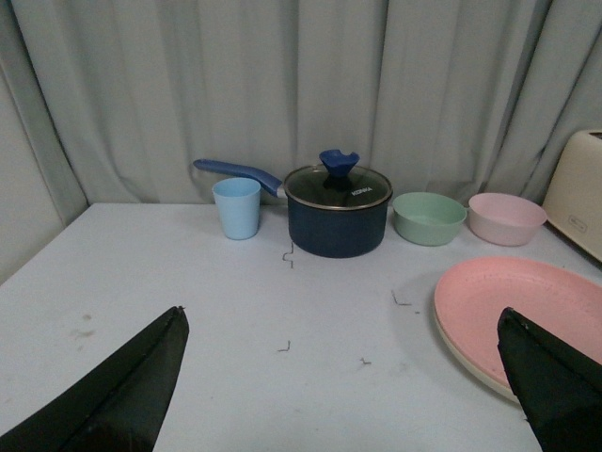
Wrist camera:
How far are the tips of the gripper jaws from the pink plate at pixel (473,292)?
(1) 67 millimeters
(2) 125 millimeters
(3) 235 millimeters
(4) 442 millimeters
4
